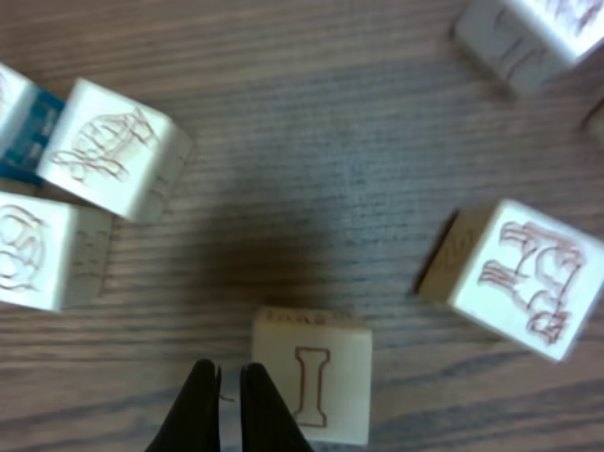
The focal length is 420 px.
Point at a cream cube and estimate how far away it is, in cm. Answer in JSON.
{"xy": [115, 159], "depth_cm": 11.4}
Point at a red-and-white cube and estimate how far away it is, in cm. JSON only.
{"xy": [531, 37], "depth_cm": 10.8}
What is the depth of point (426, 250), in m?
0.132
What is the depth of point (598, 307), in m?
0.125
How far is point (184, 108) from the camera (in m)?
0.144
